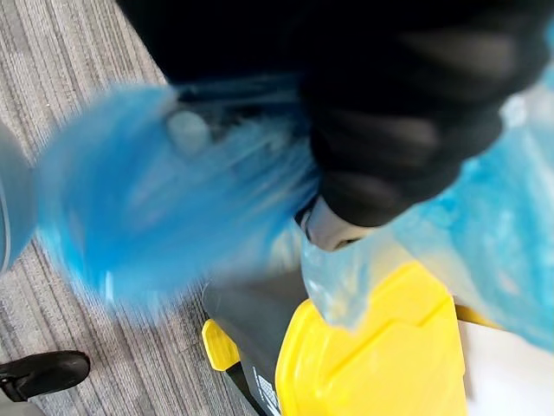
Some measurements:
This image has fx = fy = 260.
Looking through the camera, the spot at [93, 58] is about 0.517 m away.
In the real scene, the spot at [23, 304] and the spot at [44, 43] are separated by 0.476 m, point to point.
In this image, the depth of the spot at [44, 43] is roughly 0.478 m.
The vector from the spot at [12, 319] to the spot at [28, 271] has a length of 0.085 m.
